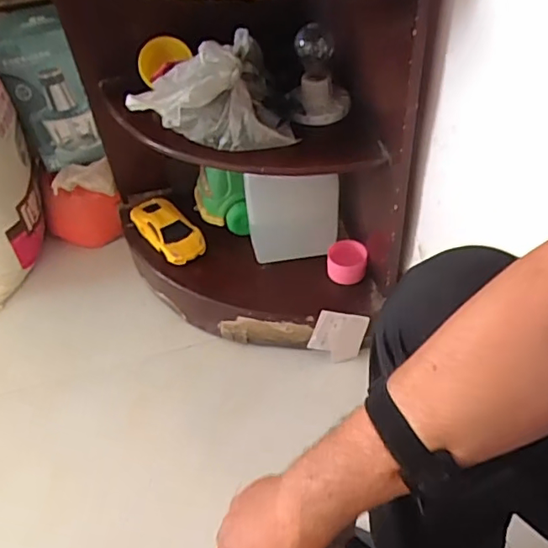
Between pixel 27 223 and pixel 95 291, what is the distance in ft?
0.629

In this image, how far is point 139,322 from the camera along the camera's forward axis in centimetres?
109.4

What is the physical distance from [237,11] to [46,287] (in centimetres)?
71.7

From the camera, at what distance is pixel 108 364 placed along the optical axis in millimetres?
1073

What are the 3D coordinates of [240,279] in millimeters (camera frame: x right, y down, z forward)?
(-60, 10, 994)

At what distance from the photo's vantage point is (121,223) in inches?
44.80

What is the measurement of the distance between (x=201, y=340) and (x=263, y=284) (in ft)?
0.548

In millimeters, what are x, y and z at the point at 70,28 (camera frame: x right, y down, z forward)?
(-328, -395, 888)

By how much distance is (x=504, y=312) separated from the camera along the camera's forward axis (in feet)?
1.049

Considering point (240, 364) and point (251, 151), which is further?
point (240, 364)

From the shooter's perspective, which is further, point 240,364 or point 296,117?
point 240,364

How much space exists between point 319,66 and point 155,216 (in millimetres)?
410

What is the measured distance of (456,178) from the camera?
2.315 ft

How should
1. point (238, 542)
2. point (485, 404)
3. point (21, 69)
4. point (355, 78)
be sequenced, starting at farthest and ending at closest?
1. point (21, 69)
2. point (355, 78)
3. point (238, 542)
4. point (485, 404)

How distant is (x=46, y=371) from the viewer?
106.7 centimetres

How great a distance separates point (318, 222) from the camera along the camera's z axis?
91.8 cm

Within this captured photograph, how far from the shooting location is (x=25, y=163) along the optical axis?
3.514ft

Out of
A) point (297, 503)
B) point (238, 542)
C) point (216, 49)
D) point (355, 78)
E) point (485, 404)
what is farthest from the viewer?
point (355, 78)

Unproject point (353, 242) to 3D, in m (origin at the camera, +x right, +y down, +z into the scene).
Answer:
(0.139, -0.055, 0.966)

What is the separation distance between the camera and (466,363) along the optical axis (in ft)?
1.075

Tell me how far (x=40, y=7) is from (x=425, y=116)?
77.7 cm

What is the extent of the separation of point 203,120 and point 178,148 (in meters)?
0.067

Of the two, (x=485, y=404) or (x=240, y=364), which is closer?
(x=485, y=404)
